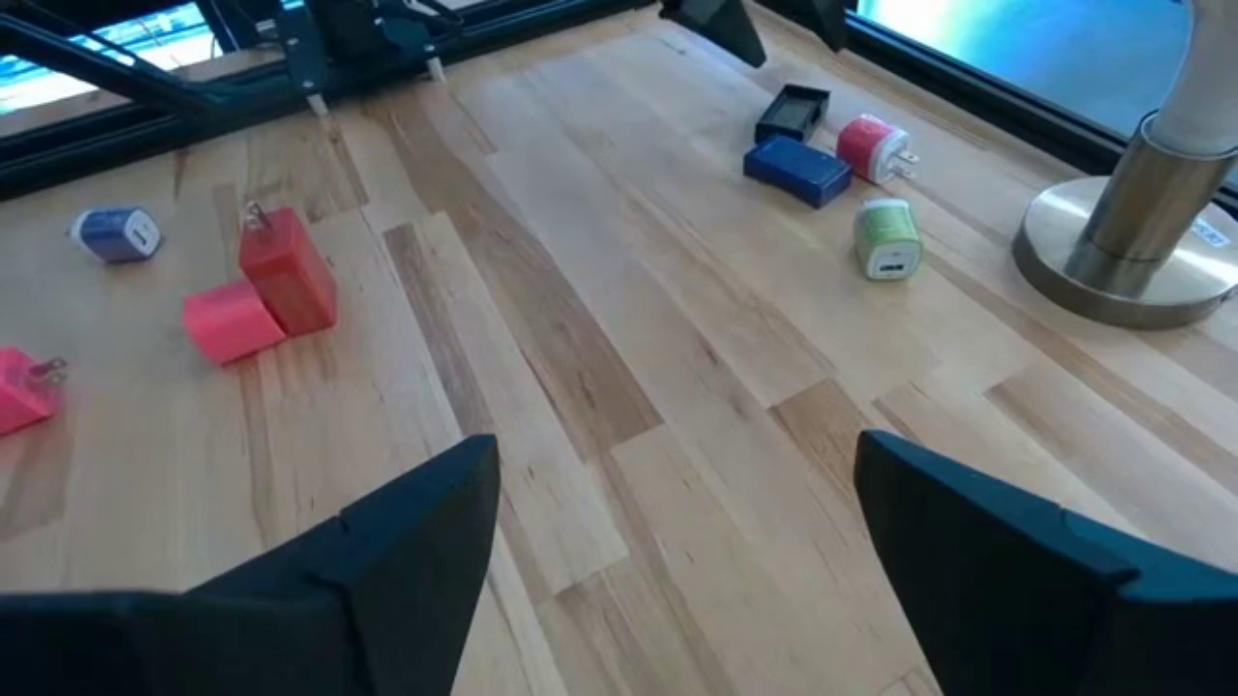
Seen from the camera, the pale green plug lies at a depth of 13 inches.
